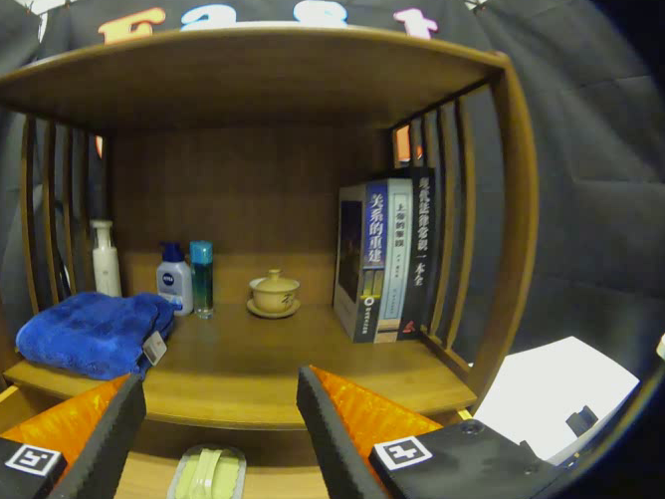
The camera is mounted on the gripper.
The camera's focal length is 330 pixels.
Input: Who is nearer to the camera, the blue-capped white bottle at column 174, row 277 or the folded blue towel at column 94, row 333?
Output: The folded blue towel is in front.
Input: Which one's further back, the countertop at column 262, row 375 or the white pump bottle at column 105, row 256?
Output: It would be the white pump bottle.
Input: Depth order question: does the saucer at column 273, row 311 come after the point at column 223, row 387 going away from the camera?
Output: yes
Input: What is the true 3D distance from the white pump bottle at column 105, row 256 to the folded blue towel at column 94, row 333?
Output: Approximately 235 mm.
Input: The point at column 481, row 133 — depth?
Output: Close to 1035 mm.
Input: Report the depth value at the point at column 253, row 238.
Output: It's about 623 mm away.
Input: Now find how far the blue-capped white bottle at column 174, row 277 is from the point at column 258, row 30.
Output: 460 mm
